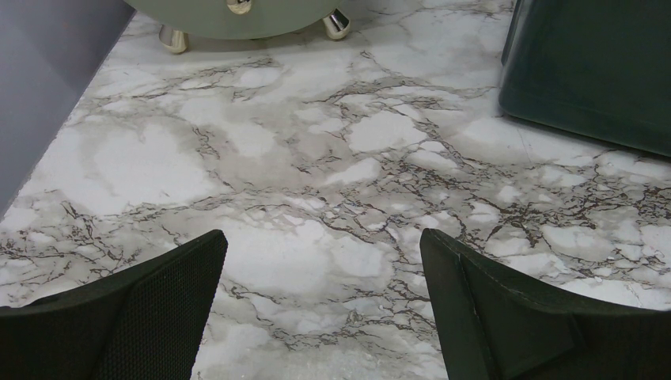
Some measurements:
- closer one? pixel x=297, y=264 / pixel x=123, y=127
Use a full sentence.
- Looking at pixel x=297, y=264 and pixel x=123, y=127, the camera sits closer to pixel x=297, y=264.
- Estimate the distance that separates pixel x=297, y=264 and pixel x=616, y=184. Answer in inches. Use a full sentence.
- The actual distance between pixel x=297, y=264 and pixel x=616, y=184 is close to 8.6 inches.
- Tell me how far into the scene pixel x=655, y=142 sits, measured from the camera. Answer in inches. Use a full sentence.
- From the lens, pixel x=655, y=142 is about 8.8 inches away.
